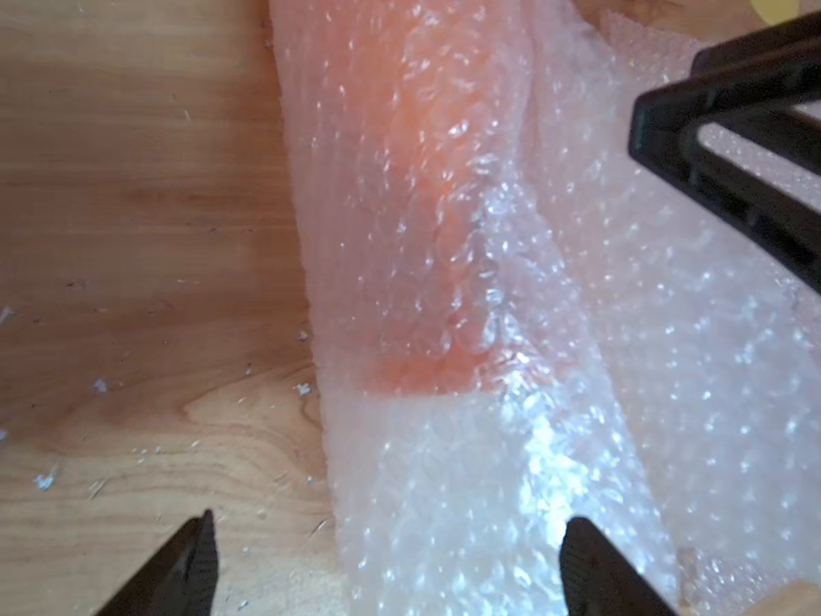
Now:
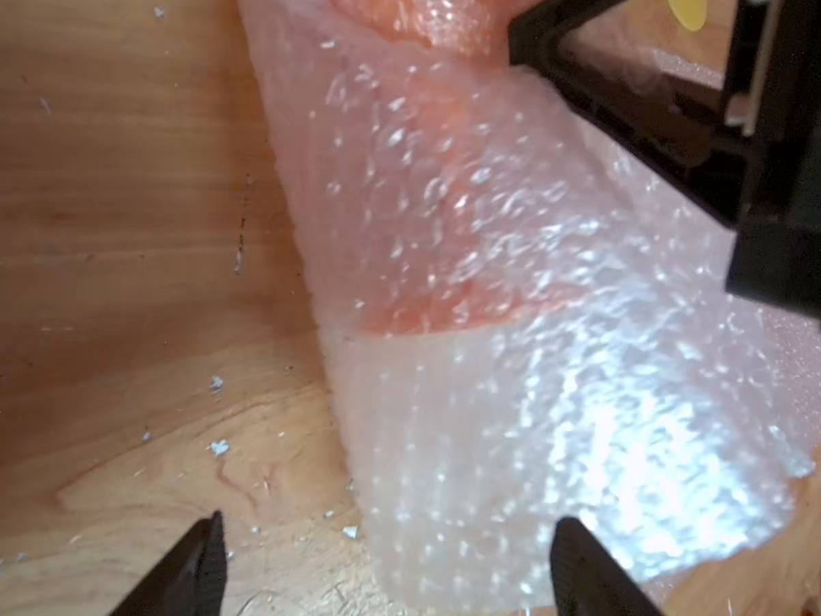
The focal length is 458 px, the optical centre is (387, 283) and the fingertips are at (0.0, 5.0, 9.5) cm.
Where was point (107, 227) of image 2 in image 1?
[226, 207]
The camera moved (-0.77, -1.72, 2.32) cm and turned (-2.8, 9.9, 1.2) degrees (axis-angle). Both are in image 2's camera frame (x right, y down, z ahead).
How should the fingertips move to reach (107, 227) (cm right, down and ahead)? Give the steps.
Match in image 1: (226, 207)
Lens distortion: small
With the camera's turn undone = (226, 207) rotated by (2.8, -9.9, -1.2) degrees = (126, 181)
Disparity in y = 181 - 227 = -46 px
Pixels from centre = 181 - 283 = -102 px
Depth = (focal length * move down - pixels from centre * move ahead) / disparity = (458 * (-1.72) - (-102) * 2.32) / (-46) = (-787.76 - (-236.64)) / (-46) = -551.12 / (-46) = 12.0 cm
Right of the camera = (x - centre x) * depth / focal length = (107 - 387) * 12.0 / 458 = -7.3 cm
Down from the camera = (y - centre y) * depth / focal length = (227 - 283) * 12.0 / 458 = -1.5 cm
From the fingertips = (right, down, depth) - fingertips = (-7.3, -1.5, 12.0) - (0.0, 5.0, 9.5) = (-7.3, -6.5, 2.5) cm
Between the fingers? no
